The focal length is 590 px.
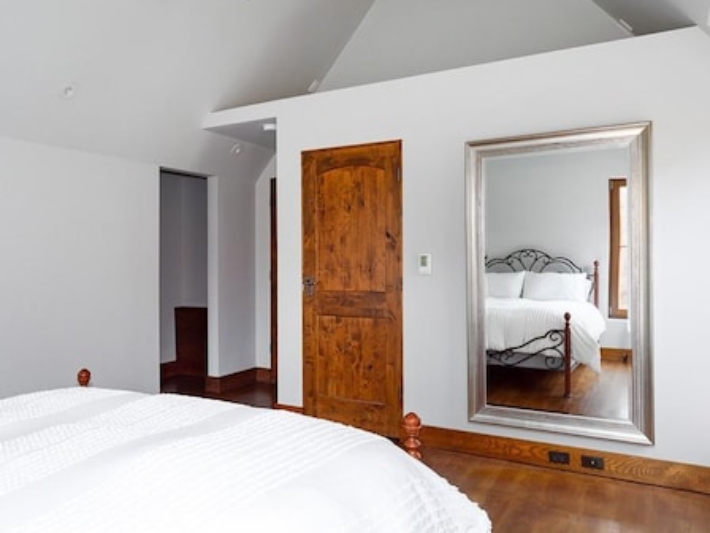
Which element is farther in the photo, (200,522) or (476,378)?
(476,378)

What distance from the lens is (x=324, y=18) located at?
454 centimetres

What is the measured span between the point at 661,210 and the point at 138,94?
10.6 ft

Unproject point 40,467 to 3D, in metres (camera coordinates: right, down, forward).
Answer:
(-0.73, 0.46, 1.29)

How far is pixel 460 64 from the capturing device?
4697 millimetres

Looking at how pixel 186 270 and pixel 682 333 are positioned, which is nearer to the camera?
pixel 682 333

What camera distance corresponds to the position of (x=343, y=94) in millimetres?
4031

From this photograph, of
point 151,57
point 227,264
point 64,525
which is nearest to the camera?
point 64,525

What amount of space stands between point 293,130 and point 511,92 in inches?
59.2

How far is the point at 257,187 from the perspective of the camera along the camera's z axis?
18.8 feet

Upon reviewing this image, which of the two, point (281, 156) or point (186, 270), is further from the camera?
point (186, 270)

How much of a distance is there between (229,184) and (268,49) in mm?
1395

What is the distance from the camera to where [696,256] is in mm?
3078

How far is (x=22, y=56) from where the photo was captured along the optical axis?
10.1ft

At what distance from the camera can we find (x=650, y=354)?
3.17m

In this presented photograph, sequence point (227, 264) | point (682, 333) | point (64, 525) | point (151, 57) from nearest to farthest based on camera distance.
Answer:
point (64, 525)
point (682, 333)
point (151, 57)
point (227, 264)

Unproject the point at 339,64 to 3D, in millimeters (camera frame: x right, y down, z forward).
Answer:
(-142, -1773, 5186)

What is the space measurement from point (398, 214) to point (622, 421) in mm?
1732

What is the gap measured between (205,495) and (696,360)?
278 centimetres

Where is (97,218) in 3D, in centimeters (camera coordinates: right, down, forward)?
(-189, -36, 415)

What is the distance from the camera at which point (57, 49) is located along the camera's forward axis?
3197 mm

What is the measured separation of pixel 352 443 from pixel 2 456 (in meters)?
0.90

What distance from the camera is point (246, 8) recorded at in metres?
3.88
